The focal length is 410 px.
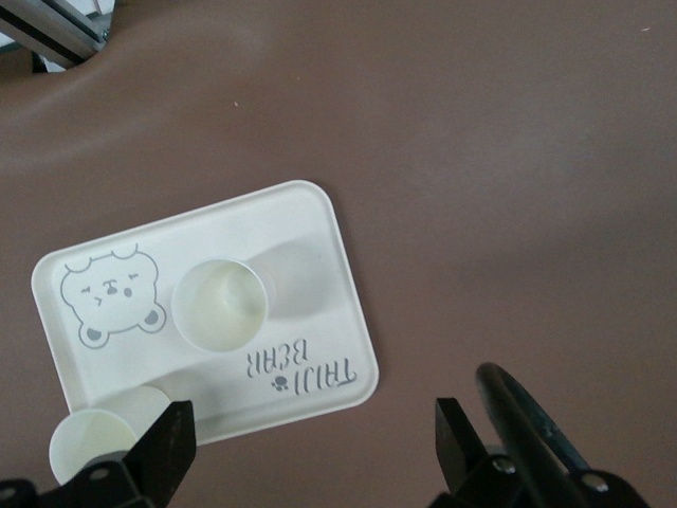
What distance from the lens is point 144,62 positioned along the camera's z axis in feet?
1.297

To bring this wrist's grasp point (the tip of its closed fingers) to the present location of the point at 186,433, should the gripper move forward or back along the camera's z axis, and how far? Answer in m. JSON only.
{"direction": "back", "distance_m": 0.021}

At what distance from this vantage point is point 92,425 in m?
0.354

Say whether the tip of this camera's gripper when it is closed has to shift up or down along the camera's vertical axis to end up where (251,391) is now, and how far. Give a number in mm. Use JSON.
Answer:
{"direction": "down", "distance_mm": 74}

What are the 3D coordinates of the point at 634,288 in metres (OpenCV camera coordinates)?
(0.277, 0.031, 0.383)

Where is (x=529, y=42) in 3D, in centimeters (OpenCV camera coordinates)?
(17.6, -19.8, 37.8)

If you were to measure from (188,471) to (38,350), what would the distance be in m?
0.197

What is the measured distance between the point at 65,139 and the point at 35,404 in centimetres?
27.2

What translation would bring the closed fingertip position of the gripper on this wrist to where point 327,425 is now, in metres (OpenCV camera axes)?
(-0.003, 0.109, 0.240)

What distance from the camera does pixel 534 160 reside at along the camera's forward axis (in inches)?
15.07

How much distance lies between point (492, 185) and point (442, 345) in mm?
160

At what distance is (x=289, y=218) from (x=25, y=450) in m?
0.364

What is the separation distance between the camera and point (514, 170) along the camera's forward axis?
1.261ft

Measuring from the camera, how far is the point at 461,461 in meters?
0.114

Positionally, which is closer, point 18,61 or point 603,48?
point 603,48

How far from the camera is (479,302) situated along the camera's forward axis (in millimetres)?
391

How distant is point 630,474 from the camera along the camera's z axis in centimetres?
39.0

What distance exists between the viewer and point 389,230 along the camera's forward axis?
393 millimetres

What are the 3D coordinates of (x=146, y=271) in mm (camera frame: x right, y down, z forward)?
(-192, 16, 403)

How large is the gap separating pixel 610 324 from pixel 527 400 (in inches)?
13.42

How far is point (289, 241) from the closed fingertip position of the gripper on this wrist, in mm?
245

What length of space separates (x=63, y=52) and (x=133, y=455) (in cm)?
40.5

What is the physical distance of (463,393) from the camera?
396mm
